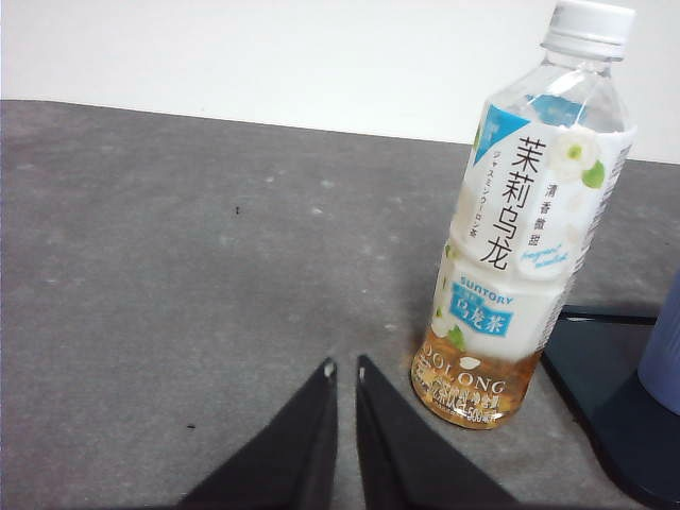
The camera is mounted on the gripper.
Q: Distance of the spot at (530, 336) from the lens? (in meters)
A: 0.227 m
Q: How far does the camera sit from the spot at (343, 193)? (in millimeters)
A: 530 mm
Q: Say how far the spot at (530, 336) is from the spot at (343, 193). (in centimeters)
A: 33.4 cm
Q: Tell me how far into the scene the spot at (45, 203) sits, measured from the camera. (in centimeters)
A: 42.3 cm
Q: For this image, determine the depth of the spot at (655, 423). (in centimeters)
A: 29.1 cm
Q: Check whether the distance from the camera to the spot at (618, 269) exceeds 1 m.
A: nope
